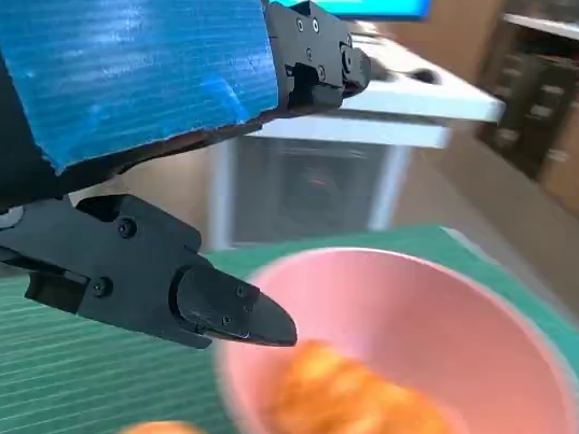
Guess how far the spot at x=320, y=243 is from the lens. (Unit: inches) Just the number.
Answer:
19.7
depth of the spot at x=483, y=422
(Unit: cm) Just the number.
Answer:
26.2
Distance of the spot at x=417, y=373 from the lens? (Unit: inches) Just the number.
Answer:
12.1
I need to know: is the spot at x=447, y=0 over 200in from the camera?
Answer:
No.
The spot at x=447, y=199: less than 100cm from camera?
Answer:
No.
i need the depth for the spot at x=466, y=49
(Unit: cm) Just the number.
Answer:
289.2
